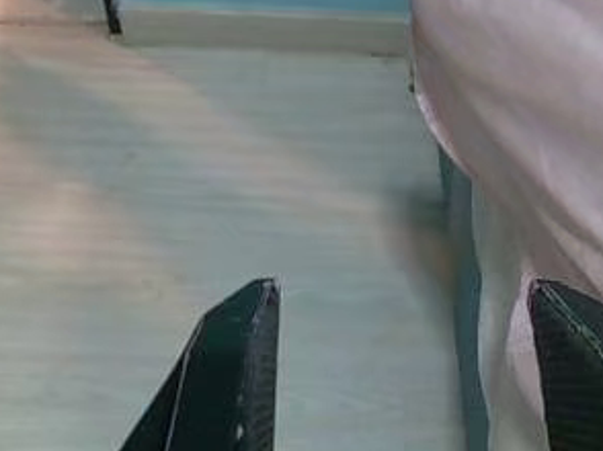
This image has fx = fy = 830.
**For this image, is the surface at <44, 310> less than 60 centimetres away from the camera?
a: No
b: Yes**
a

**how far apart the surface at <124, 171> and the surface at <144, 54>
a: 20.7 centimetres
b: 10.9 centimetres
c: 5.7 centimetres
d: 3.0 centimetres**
a

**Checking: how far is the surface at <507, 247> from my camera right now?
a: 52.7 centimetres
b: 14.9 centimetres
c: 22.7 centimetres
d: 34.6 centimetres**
a

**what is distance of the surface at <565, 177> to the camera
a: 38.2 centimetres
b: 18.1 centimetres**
a

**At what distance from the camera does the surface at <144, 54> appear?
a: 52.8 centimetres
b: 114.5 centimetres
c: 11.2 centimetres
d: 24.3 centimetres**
b

